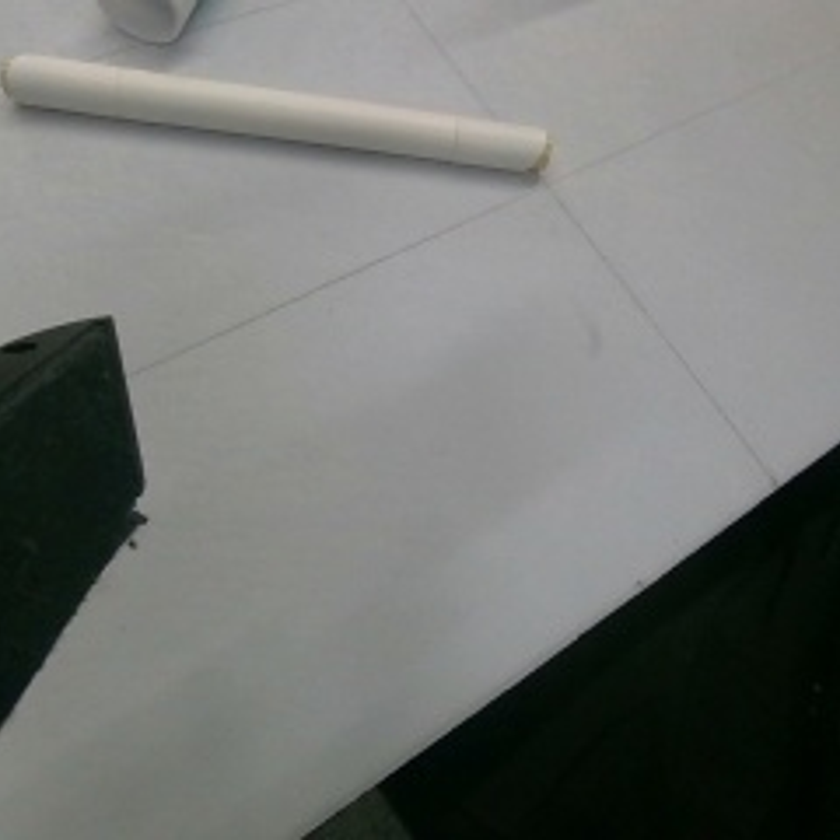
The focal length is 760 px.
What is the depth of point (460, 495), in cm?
18.3
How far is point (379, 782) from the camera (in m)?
0.159
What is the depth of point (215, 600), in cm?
16.3
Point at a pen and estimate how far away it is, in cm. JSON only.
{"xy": [278, 117], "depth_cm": 20.5}
